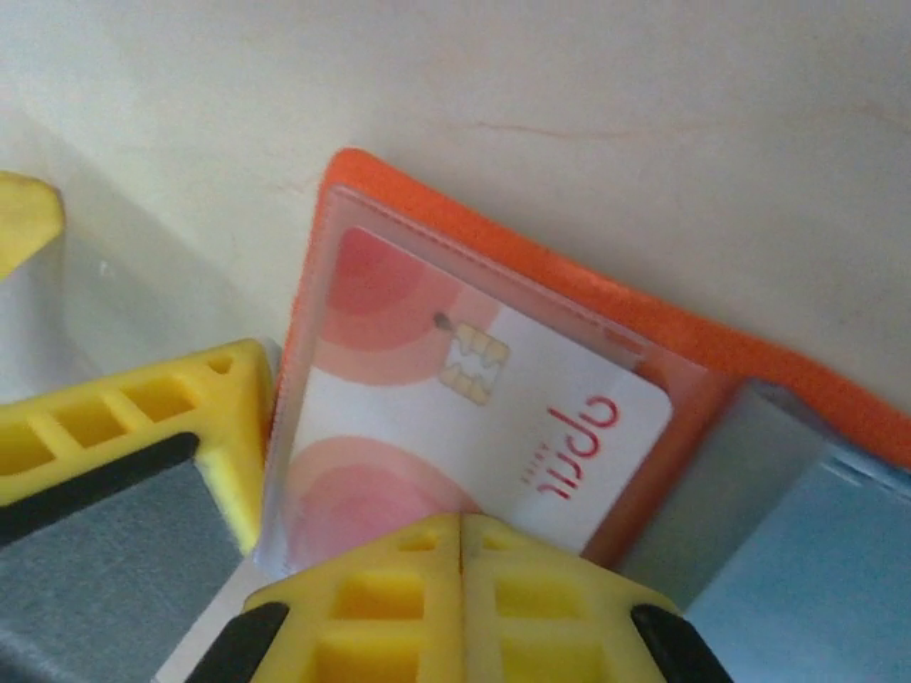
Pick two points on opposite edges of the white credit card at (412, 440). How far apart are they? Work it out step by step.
Physical size ≈ 5.6 cm
Edge pixels: (308, 384), (590, 536)
Size in pixels = √((590 - 308)² + (536 - 384)²) = 320 px
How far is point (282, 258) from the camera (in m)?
0.119
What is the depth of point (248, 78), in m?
0.110
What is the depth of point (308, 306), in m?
0.099
